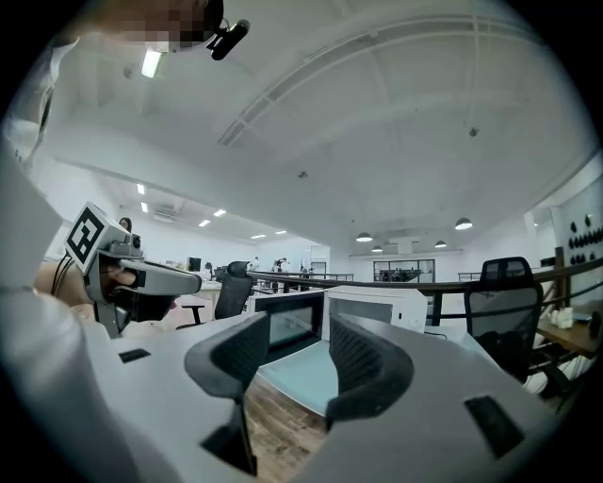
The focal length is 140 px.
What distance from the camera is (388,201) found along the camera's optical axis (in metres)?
4.065

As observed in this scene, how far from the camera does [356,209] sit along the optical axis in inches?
188.45

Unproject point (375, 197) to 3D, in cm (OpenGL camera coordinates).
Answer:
(235.8, 141.1, -401.6)

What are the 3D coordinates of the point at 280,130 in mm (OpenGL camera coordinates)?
(-362, 2093, -2237)

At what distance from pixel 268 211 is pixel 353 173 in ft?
7.602

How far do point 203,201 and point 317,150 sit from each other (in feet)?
8.114

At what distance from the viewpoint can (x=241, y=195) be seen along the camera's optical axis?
2.723 meters

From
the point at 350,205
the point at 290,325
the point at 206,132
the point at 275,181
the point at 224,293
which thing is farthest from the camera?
the point at 350,205

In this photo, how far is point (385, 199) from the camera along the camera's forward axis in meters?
4.010

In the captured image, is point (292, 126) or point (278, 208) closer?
point (292, 126)

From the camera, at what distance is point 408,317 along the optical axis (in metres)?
0.396

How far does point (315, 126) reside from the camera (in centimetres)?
215.3

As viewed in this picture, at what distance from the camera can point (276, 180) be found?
3.250 metres

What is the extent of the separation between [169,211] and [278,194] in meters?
5.230

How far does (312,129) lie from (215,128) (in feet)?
5.740

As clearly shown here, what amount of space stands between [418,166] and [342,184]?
6.606 feet

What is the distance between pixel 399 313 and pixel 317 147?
3096 mm

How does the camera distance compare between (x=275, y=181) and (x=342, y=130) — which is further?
(x=275, y=181)

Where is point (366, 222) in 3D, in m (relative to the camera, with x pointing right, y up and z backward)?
(2.763, 0.854, -5.493)

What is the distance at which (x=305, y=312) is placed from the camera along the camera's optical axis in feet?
1.780

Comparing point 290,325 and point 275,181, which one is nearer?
point 290,325

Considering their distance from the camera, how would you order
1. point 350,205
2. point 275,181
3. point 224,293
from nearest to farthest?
point 224,293
point 275,181
point 350,205

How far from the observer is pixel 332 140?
7.832 feet
